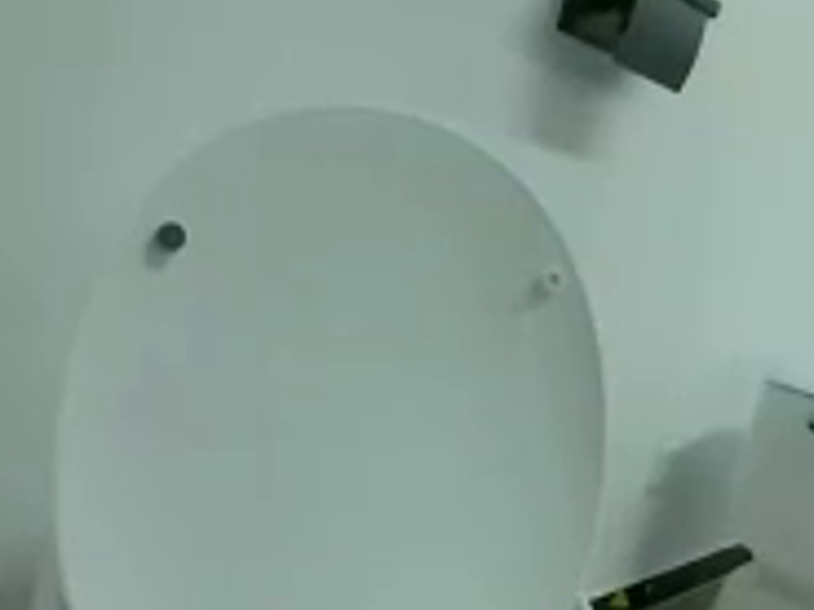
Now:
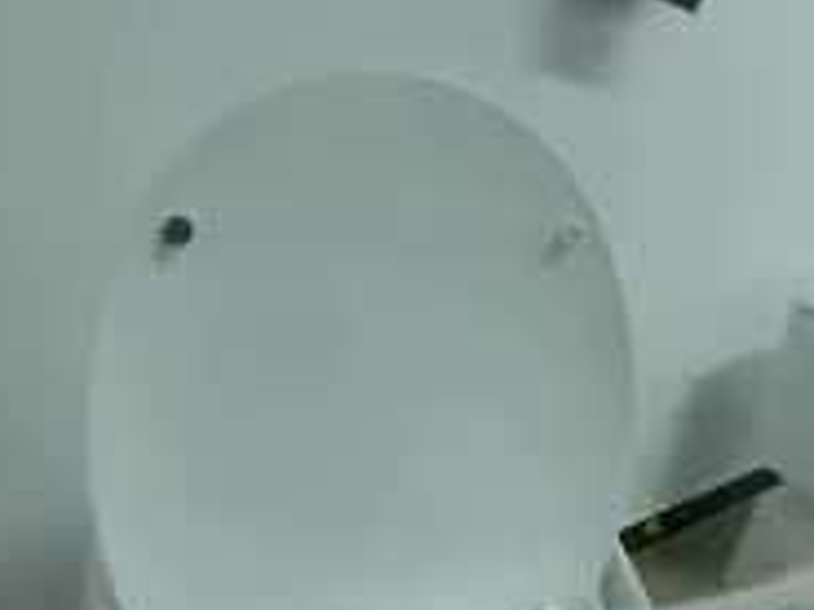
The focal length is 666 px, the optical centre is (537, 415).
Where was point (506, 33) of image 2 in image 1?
[496, 101]
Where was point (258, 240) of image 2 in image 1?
[245, 266]
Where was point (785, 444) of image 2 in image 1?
[755, 520]
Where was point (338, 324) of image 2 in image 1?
[315, 352]
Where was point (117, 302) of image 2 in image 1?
[99, 307]
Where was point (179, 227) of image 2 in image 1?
[171, 233]
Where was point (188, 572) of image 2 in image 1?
[142, 589]
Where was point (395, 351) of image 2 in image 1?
[370, 384]
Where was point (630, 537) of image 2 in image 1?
[599, 606]
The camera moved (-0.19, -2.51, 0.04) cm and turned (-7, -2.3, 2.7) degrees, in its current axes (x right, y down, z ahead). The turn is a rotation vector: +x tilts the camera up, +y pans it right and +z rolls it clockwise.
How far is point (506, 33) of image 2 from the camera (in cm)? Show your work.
Match in image 1: (496, 101)
Lens distortion: too large to triangulate
Depth ~ 68.2 cm
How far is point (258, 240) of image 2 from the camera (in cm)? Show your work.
Match in image 1: (245, 266)
Lens distortion: too large to triangulate
Depth ~ 34.2 cm
